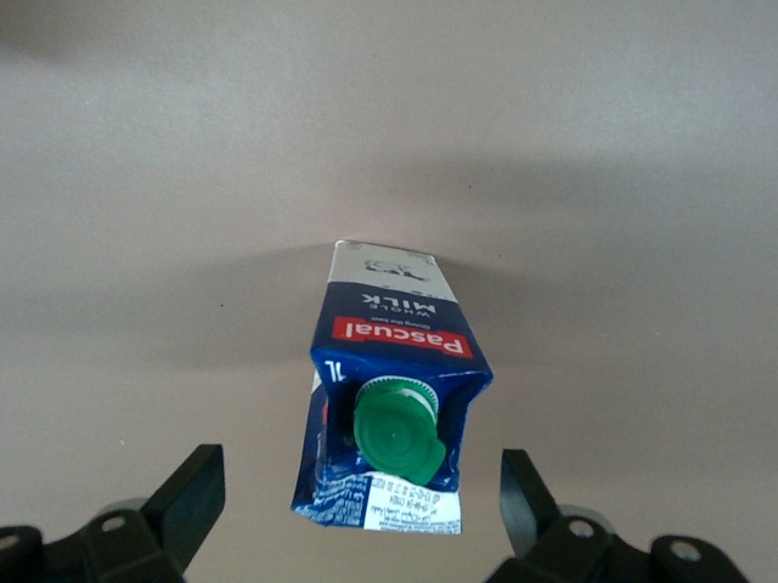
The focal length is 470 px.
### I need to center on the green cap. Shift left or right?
right

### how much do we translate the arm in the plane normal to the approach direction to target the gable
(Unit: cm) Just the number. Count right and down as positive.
[-0.2, 2.1]

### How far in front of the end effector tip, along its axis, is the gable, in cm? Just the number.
1.4

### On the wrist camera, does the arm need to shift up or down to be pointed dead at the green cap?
up

